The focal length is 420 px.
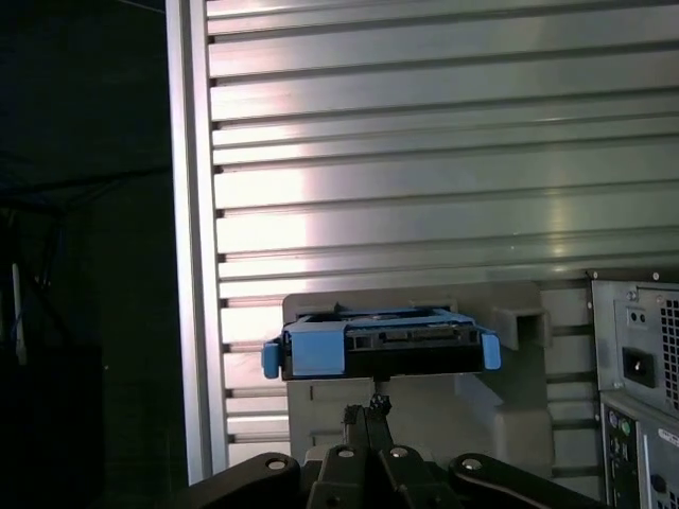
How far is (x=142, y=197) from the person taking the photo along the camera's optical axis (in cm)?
119.8

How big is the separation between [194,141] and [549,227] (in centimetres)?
32.0

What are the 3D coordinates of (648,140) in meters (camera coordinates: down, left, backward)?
(-0.102, -0.264, -0.353)

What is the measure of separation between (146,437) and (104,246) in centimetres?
55.8

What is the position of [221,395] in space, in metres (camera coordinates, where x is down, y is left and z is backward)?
(0.118, 0.103, -0.368)

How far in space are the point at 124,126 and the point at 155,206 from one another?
265mm

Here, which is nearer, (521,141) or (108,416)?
(521,141)

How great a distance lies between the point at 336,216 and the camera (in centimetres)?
36.8

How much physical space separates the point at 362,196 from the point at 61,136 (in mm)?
1257

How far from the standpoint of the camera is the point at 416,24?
366 mm

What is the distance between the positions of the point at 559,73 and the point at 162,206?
108.5 cm

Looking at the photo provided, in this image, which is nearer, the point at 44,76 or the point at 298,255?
the point at 298,255

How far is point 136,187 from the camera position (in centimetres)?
119.9

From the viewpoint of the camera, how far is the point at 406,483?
0.102 metres

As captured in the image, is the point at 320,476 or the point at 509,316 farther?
the point at 509,316

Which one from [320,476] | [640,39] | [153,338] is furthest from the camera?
[153,338]

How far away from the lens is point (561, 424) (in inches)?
13.84

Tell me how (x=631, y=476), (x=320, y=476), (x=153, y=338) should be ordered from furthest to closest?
(x=153, y=338)
(x=631, y=476)
(x=320, y=476)

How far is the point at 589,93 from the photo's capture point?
0.357 metres

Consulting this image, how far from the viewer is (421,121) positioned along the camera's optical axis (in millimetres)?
365

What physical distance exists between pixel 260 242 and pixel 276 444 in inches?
6.98

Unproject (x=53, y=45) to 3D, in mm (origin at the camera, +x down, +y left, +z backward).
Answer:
(-653, 863, -1261)

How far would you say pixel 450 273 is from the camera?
1.183 ft
